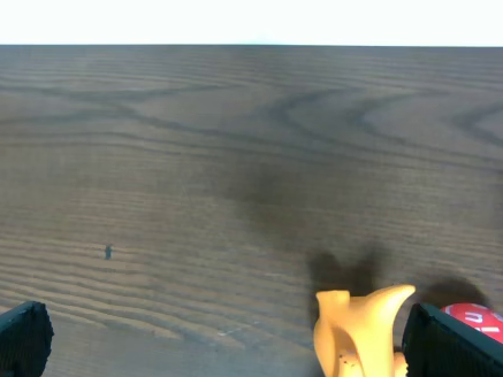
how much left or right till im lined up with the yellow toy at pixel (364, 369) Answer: 10 cm to the right
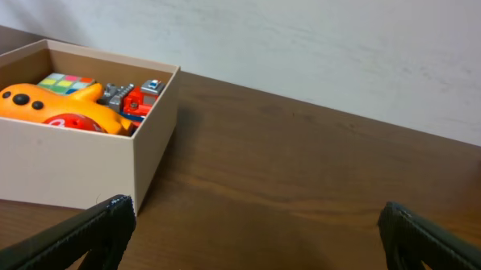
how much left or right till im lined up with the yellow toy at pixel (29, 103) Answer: 24 cm to the left
